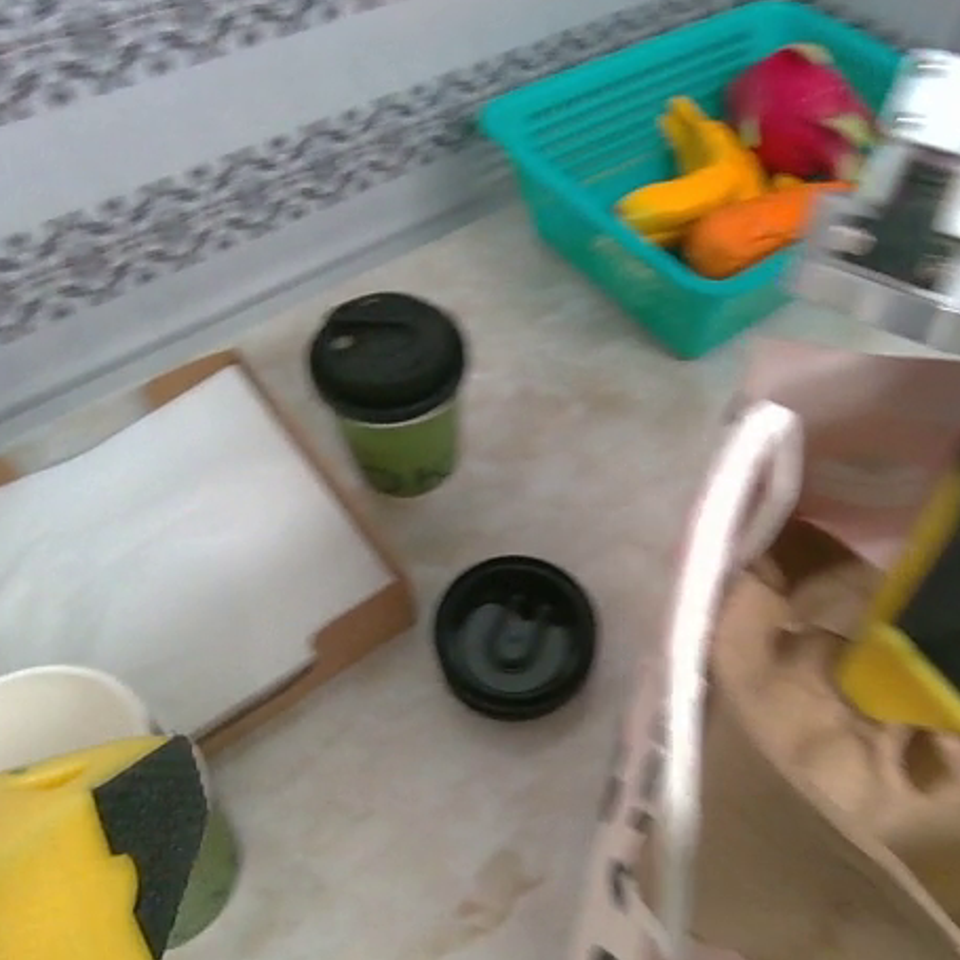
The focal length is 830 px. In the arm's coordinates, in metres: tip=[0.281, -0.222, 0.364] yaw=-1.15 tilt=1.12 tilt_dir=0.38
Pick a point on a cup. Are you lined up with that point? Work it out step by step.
Cup: pixel (391, 389)
Spot straight below the gripper: below the image
Offset right in the image ≈ -0.090 m
Offset up in the image ≈ 0.274 m
Image right, in the arm's axes = (cos(yaw), sin(yaw)) = (cos(-1.15), sin(-1.15)) = (0.408, -0.913)
Image up, in the arm's axes = (-sin(yaw), cos(yaw)) = (0.913, 0.408)
Move = offset right · image right + offset up · image up = -0.090 · (0.408, -0.913) + 0.274 · (0.913, 0.408) = (0.213, 0.194) m
Target = tip + move = (0.281, -0.222) + (0.213, 0.194) = (0.494, -0.028) m
Length of the move = √(0.213² + 0.194²) = 0.288 m
Lined up (within 0.02 m)? 0.288 ≥ 0.02, so no
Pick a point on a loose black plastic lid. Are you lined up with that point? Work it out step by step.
Loose black plastic lid: pixel (515, 636)
Spot straight below the gripper: below the image
Offset right in the image ≈ -0.019 m
Offset up in the image ≈ 0.187 m
Image right, in the arm's axes = (cos(yaw), sin(yaw)) = (cos(-1.15), sin(-1.15)) = (0.408, -0.913)
Image up, in the arm's axes = (-sin(yaw), cos(yaw)) = (0.913, 0.408)
Move = offset right · image right + offset up · image up = -0.019 · (0.408, -0.913) + 0.187 · (0.913, 0.408) = (0.163, 0.094) m
Target = tip + move = (0.281, -0.222) + (0.163, 0.094) = (0.444, -0.128) m
Length of the move = √(0.163² + 0.094²) = 0.188 m
Lined up (within 0.02 m)? 0.188 ≥ 0.02, so no
